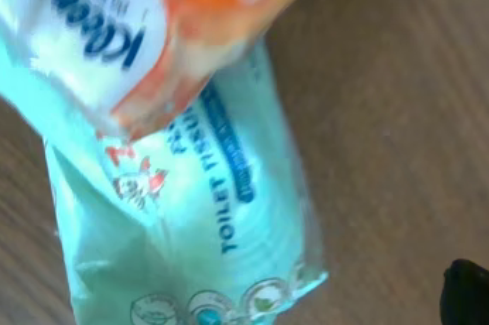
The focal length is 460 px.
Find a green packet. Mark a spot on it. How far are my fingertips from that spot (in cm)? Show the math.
Where the fingertips would meet: at (204, 285), depth ~ 9.5 cm
Green packet: at (188, 229), depth ~ 12.1 cm
Ahead = object depth - fingertip depth = 12.1 - 9.5 = 2.6 cm
Right of the fingertips ~ -0.4 cm
Down from the fingertips ~ -0.5 cm
Total distance = sqrt(ahead**2 + right**2 + down**2) = sqrt(2.6**2 + (-0.4)**2 + (-0.5)**2) = 2.7 cm
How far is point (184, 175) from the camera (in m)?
0.118
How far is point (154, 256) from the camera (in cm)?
12.5
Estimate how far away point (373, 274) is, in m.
0.179
